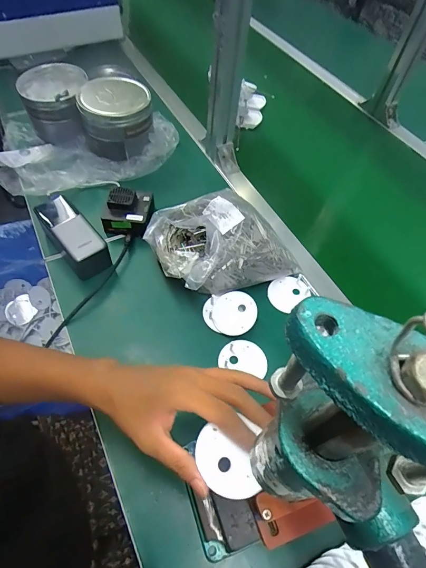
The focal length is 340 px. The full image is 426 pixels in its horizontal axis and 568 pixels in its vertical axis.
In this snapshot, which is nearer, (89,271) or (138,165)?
(89,271)

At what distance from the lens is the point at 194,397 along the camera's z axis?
0.962 feet

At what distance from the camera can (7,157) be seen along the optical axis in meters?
0.615

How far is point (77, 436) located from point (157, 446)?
322 mm

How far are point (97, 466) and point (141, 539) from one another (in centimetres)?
19.1

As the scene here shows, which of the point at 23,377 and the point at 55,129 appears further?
the point at 55,129

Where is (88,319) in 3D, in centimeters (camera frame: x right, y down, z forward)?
(-17.7, 5.0, 49.2)

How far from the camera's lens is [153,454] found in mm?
285

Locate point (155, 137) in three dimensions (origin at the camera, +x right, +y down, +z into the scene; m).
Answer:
(-0.106, -0.272, 0.639)

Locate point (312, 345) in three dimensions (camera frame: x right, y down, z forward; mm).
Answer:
(29, 18, 101)

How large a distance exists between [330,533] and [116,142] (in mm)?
633

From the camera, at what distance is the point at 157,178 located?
68.2 cm

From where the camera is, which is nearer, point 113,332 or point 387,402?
point 387,402

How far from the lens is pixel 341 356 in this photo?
0.099 metres

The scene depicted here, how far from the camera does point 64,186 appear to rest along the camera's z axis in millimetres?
568

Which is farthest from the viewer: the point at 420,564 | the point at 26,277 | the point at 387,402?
the point at 26,277

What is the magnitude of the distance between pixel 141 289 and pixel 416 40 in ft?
2.353

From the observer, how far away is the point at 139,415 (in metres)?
0.292

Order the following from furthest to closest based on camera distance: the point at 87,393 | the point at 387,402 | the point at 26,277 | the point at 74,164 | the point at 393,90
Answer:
the point at 26,277
the point at 393,90
the point at 74,164
the point at 87,393
the point at 387,402

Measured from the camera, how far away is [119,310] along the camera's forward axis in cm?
50.9

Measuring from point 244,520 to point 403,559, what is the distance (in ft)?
0.599

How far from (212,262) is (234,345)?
11.6 centimetres

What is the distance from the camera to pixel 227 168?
0.669 meters
